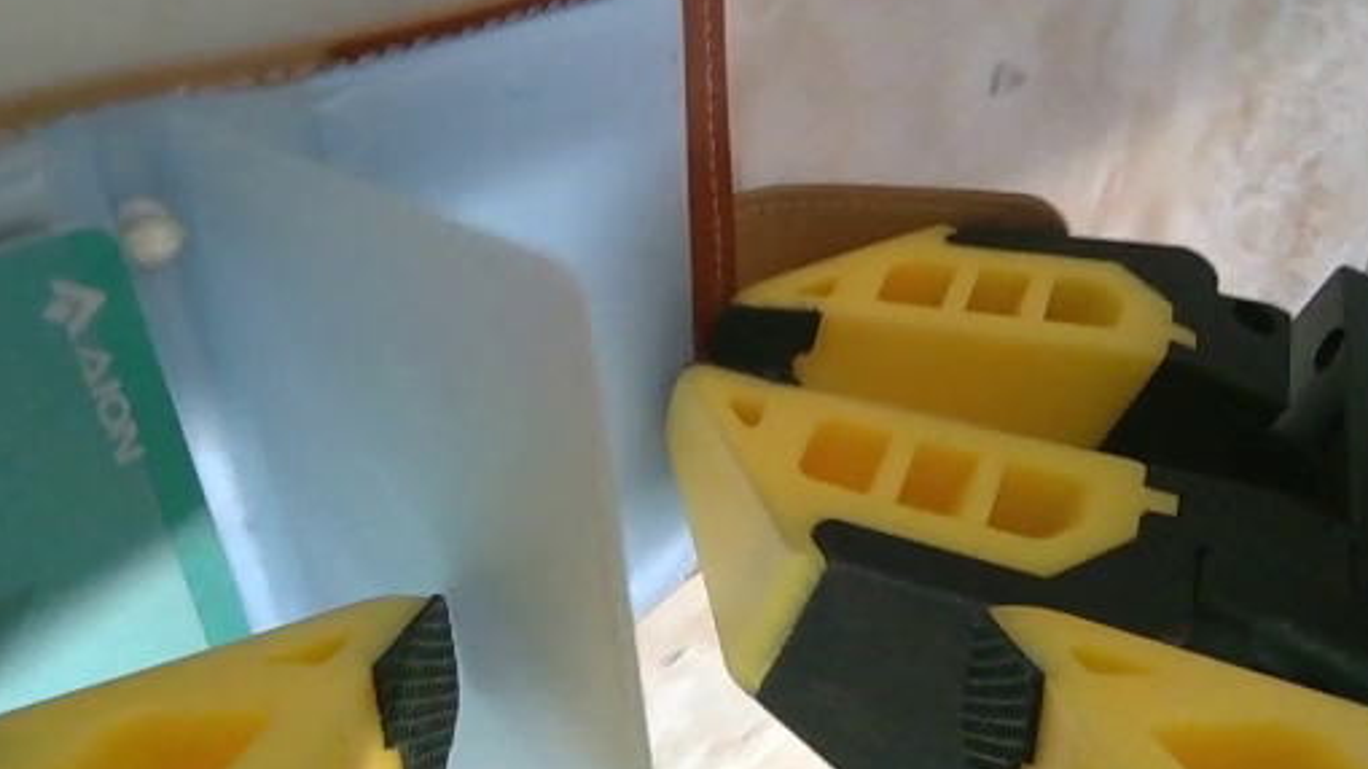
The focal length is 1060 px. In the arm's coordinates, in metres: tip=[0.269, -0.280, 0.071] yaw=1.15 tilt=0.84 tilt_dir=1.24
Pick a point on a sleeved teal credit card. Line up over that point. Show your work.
Sleeved teal credit card: at (41, 560)
Spot straight below the gripper: (364, 428)
Gap right in the image ~ -0.038 m
Gap up in the image ~ 0.004 m
Image right, in the arm's axes = (cos(yaw), sin(yaw)) = (cos(1.15), sin(1.15)) = (0.408, 0.913)
Image up, in the arm's axes = (-sin(yaw), cos(yaw)) = (-0.913, 0.408)
Move = gap right * image right + gap up * image up = -0.038 * (0.408, 0.913) + 0.004 * (-0.913, 0.408) = (-0.019, -0.033) m
Target = tip + move = (0.269, -0.280) + (-0.019, -0.033) = (0.250, -0.313) m
Distance to move = sqrt((-0.019)**2 + (-0.033)**2) = 0.038 m
Lined up before the move (within 0.02 m)? 0.038 >= 0.02, so no
